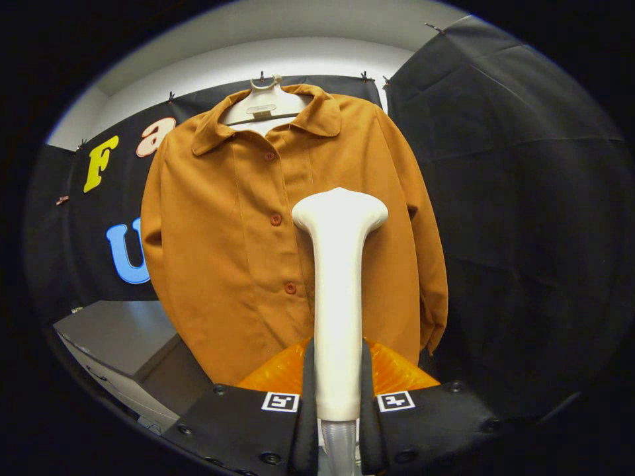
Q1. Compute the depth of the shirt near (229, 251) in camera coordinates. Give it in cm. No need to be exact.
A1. 27 cm

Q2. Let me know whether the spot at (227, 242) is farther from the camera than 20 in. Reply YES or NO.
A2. NO

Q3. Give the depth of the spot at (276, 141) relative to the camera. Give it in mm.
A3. 276 mm

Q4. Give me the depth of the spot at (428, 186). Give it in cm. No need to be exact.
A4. 76 cm

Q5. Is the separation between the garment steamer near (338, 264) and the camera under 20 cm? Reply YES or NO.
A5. YES

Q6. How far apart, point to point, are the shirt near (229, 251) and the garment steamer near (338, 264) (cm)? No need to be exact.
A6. 18 cm

